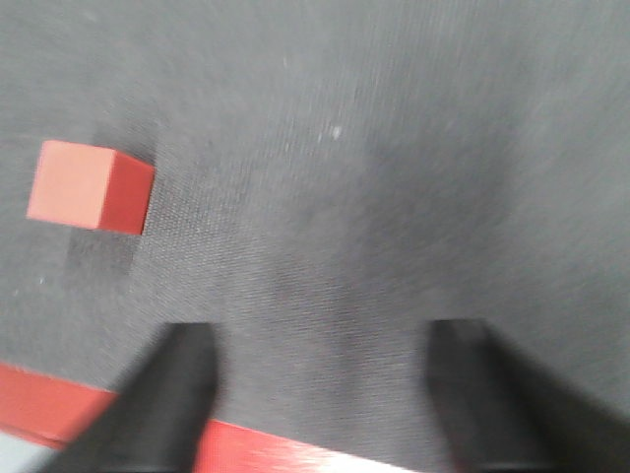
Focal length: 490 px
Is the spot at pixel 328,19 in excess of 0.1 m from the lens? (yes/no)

Yes

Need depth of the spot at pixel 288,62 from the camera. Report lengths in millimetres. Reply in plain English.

The distance from the camera to the spot at pixel 288,62 is 226 mm.

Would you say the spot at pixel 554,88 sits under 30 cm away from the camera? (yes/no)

Yes

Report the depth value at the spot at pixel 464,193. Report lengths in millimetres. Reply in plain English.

The spot at pixel 464,193 lies at roughly 204 mm from the camera.

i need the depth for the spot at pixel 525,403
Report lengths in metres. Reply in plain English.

The distance between the lens and the spot at pixel 525,403 is 0.081 m.

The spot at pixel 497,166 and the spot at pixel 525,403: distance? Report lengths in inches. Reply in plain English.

A straight line from the spot at pixel 497,166 to the spot at pixel 525,403 would be 5.5 in long.

